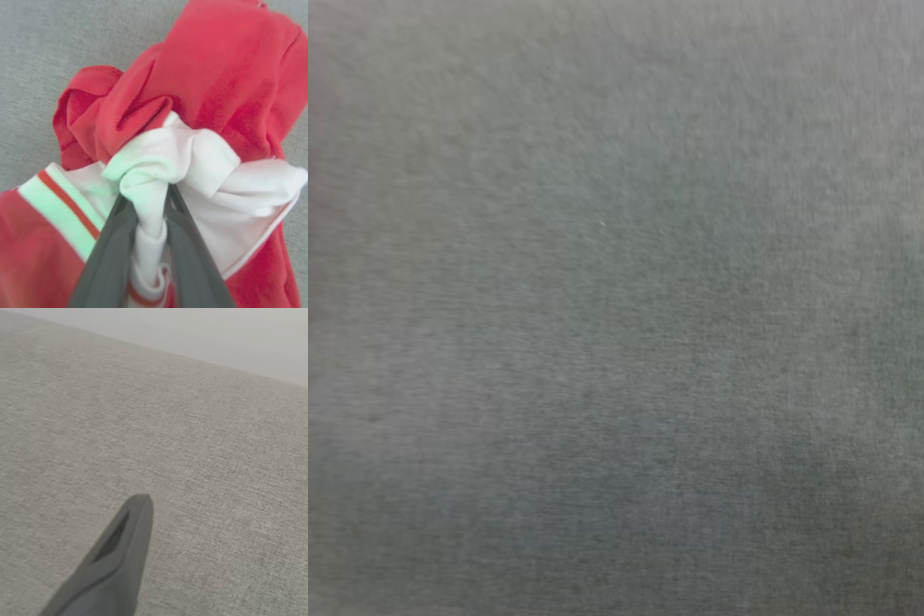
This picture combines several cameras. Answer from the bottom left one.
The additional distance from the camera to the spot at (288, 410), beyond the spot at (106, 553), is 20 cm.
The distance between the camera and the spot at (254, 473) comes out to 23 cm.
From the lens, the spot at (210, 332) is about 53 cm away.
